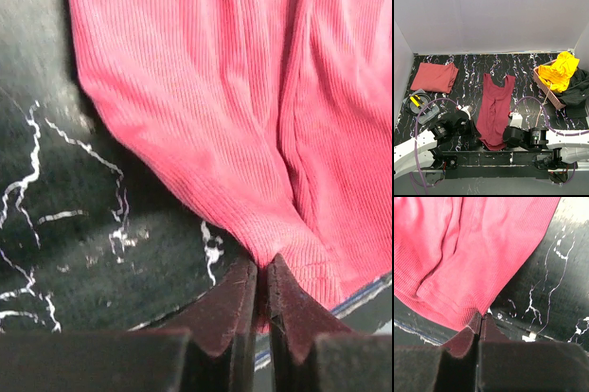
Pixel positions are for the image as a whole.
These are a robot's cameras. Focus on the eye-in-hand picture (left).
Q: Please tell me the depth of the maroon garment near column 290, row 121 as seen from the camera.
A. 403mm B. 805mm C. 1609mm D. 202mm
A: D. 202mm
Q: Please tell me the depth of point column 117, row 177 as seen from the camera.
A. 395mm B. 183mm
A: B. 183mm
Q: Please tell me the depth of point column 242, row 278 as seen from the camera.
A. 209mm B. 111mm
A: B. 111mm
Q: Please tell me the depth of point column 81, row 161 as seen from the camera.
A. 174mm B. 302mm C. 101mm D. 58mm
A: A. 174mm
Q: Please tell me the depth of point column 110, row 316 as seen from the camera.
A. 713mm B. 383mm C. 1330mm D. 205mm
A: D. 205mm
